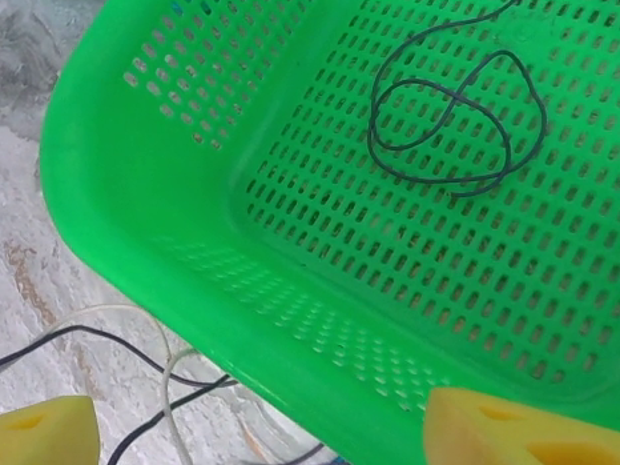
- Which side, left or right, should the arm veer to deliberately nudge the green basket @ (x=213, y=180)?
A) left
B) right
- A) left
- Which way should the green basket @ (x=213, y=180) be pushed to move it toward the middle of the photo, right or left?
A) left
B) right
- B) right
